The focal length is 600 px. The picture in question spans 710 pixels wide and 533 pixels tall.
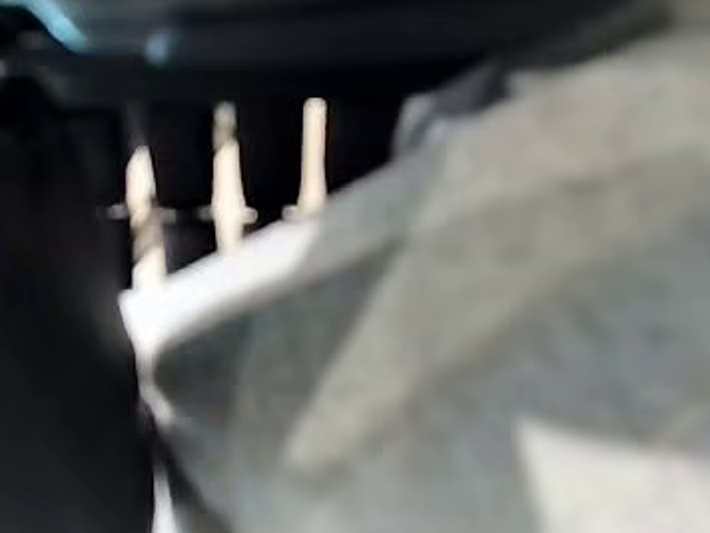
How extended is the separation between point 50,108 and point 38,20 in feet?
0.04

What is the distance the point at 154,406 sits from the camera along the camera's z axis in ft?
0.20

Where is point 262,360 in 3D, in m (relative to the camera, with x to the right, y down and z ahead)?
(-0.010, 0.010, 0.062)

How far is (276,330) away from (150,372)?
0.01m

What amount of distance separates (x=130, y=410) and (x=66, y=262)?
0.064 feet

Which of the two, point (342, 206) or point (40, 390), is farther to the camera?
point (342, 206)

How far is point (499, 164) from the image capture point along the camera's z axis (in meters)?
0.06

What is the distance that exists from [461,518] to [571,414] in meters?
0.01

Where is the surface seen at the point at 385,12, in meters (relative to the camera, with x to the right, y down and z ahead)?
(0.003, -0.027, 0.063)

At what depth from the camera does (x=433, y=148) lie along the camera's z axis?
6.0 centimetres

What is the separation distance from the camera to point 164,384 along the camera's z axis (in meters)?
0.06

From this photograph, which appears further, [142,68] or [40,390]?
[142,68]

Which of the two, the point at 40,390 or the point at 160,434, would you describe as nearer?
the point at 40,390

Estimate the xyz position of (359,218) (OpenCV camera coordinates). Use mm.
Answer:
(0, -5, 61)

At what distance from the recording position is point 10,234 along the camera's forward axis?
0.06 meters

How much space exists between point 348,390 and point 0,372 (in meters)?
0.03

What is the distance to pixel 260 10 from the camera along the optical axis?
0.06m

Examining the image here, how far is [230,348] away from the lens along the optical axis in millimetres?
63

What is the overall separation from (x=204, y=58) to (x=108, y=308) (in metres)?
0.04

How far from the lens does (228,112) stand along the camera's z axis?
0.330ft

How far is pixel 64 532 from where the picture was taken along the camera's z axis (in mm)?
72
